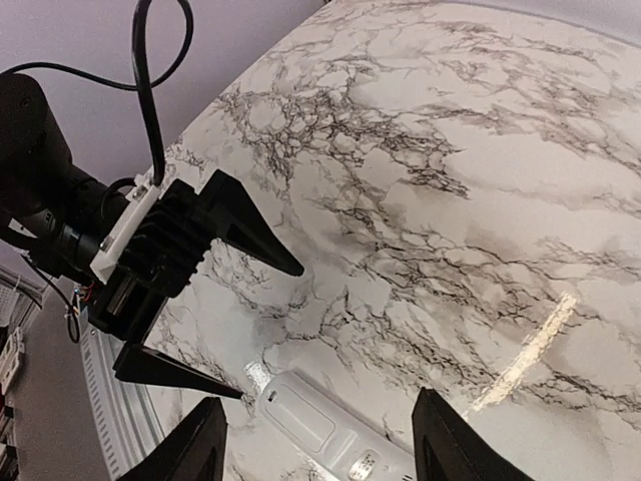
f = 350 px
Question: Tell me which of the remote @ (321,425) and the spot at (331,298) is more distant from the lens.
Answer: As for the remote @ (321,425) and the spot at (331,298), the farther away is the spot at (331,298).

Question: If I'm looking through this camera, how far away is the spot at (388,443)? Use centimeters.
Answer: In camera coordinates, the spot at (388,443) has a depth of 20.5 cm.

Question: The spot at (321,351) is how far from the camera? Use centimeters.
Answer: The estimated depth of the spot at (321,351) from the camera is 27.9 cm.

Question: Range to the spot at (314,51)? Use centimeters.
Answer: Relative to the camera, the spot at (314,51) sits at a depth of 54.7 cm.

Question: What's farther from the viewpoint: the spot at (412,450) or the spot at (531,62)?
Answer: From the camera's viewpoint, the farther of the spot at (412,450) and the spot at (531,62) is the spot at (531,62).

